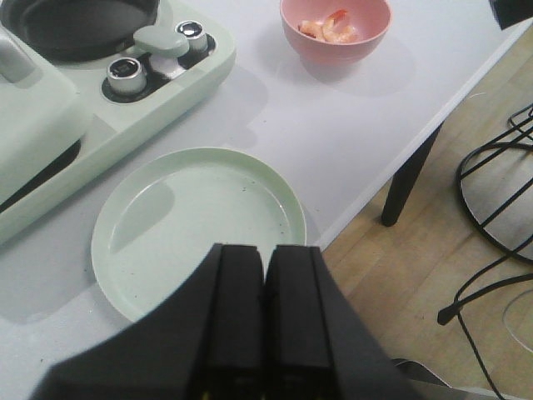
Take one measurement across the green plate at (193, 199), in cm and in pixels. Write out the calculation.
True size ~ 18.2 cm
Opposite edges: (93, 260), (286, 184)
Apparent size = sqrt((286 - 93)**2 + (260 - 184)**2) = 207 px
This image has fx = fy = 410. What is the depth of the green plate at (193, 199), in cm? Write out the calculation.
Distance = focal length * true size / apparent size = 410 * 18.2 / 207 = 36.0 cm
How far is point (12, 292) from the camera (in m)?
0.34
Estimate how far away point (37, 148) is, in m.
0.31
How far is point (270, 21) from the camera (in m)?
0.57
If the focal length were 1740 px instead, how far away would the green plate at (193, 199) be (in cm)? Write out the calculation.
Distance = focal length * true size / apparent size = 1740 * 18.2 / 207 = 153.0 cm
